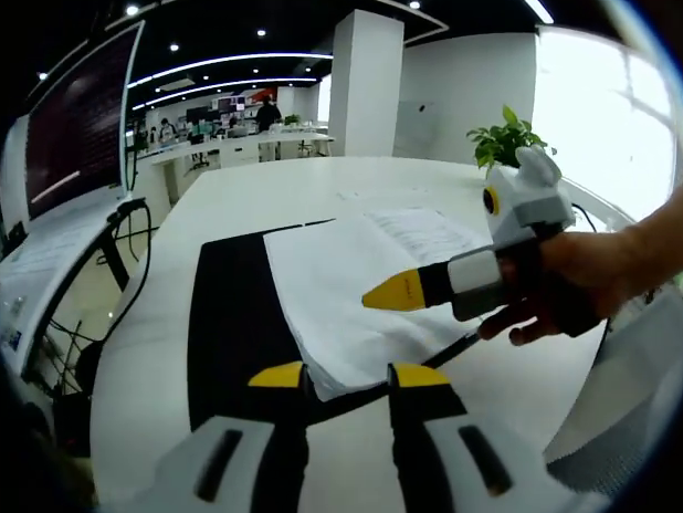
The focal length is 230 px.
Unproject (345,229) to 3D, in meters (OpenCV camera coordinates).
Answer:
(0.006, -0.046, 0.392)

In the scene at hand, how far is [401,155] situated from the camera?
3.437 m

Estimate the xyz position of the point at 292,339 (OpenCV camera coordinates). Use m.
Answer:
(-0.048, 0.080, 0.211)

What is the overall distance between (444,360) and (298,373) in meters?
0.157

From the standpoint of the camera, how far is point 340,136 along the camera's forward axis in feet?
8.710

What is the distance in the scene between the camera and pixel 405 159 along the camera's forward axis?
1.136 meters

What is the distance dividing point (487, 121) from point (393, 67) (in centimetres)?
135.3

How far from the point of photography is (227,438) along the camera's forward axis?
4.7 centimetres

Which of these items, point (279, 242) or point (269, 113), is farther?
point (269, 113)

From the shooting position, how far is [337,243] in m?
0.357

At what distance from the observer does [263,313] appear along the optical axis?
237mm

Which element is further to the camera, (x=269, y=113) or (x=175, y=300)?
(x=269, y=113)

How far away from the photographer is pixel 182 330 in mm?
205

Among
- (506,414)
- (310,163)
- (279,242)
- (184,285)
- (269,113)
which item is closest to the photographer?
(506,414)

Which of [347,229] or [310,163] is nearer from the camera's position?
[347,229]

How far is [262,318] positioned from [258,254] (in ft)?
0.424

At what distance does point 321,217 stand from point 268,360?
0.311m

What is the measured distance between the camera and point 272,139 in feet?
7.038

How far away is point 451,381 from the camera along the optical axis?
17.2cm

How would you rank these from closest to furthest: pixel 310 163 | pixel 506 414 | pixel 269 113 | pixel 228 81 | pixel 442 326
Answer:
pixel 506 414 → pixel 442 326 → pixel 310 163 → pixel 269 113 → pixel 228 81

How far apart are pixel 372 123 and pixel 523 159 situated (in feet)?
9.665

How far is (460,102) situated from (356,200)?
2.904 m

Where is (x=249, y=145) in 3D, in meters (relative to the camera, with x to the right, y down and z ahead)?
(-0.907, -1.083, 1.963)
